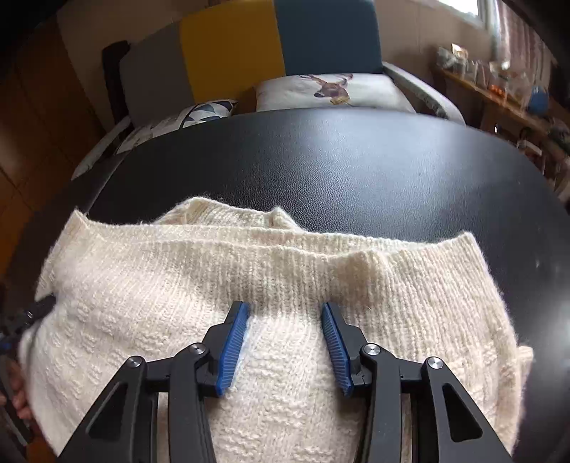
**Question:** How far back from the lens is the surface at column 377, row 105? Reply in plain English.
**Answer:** The depth of the surface at column 377, row 105 is 49.0cm.

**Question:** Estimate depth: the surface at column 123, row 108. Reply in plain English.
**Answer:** Measured from the camera, the surface at column 123, row 108 is 68.9cm away.

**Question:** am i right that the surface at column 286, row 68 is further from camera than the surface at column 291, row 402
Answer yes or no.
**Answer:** Yes

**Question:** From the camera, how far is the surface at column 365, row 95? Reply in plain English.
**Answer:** The picture puts the surface at column 365, row 95 at a depth of 49.5cm.

